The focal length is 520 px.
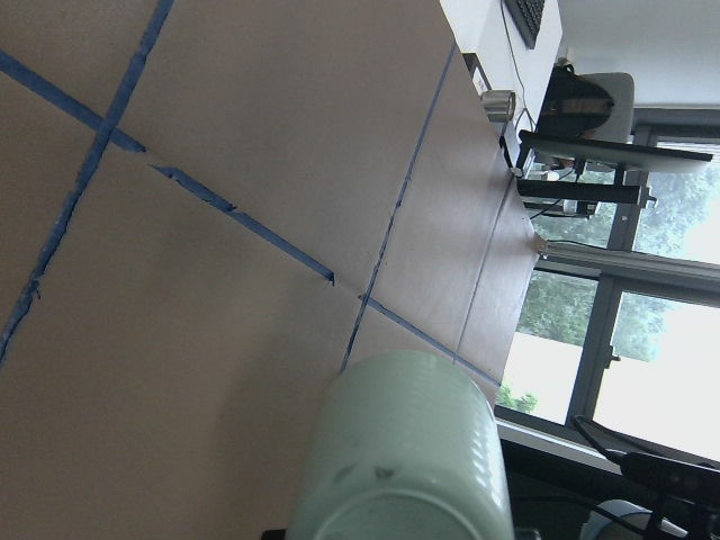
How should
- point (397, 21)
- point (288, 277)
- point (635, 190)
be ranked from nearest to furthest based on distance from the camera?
point (288, 277), point (397, 21), point (635, 190)

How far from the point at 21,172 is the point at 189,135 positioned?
125 mm

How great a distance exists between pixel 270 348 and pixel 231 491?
0.473ft

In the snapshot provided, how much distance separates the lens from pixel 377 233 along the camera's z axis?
66.9cm

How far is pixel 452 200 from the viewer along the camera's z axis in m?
0.86

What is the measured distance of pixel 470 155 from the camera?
2.922 ft

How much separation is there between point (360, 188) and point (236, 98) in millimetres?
215

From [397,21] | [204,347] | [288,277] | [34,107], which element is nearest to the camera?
[34,107]

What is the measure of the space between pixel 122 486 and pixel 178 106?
293 millimetres

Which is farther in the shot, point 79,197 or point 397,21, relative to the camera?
point 397,21

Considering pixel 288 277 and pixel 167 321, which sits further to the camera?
pixel 288 277

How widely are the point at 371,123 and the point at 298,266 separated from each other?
19.6 centimetres

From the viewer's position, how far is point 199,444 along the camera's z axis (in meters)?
0.47

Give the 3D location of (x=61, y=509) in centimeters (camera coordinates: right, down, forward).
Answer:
(-20.9, 16.5, 36.3)

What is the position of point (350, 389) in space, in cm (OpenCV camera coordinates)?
(-0.3, 3.8, 17.1)

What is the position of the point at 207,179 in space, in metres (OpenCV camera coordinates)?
(-0.123, -0.075, 0.421)

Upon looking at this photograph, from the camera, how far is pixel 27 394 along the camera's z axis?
330 millimetres

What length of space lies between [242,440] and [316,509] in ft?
1.34

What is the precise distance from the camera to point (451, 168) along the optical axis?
830 millimetres

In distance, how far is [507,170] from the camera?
108.0 cm

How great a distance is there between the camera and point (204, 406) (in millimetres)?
463

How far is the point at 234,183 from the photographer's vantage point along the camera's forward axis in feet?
1.47

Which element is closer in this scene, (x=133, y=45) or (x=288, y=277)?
(x=133, y=45)
